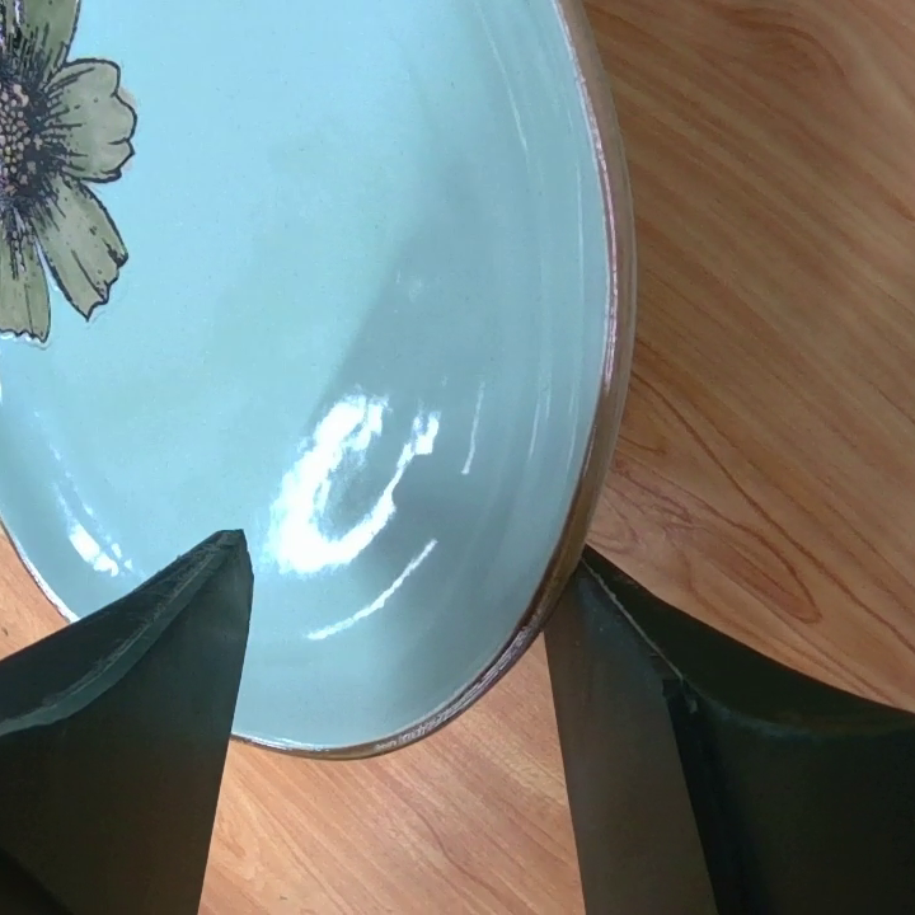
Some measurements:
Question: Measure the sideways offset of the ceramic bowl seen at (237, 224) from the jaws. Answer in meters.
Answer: Roughly 0.033 m left.

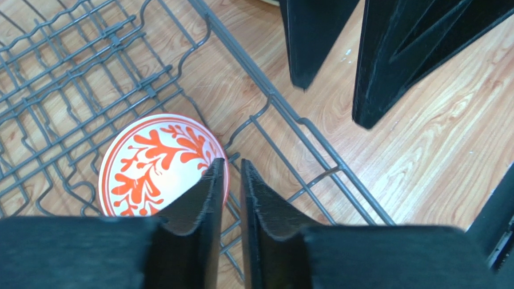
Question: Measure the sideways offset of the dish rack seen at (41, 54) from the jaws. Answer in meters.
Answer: Roughly 0.243 m left.

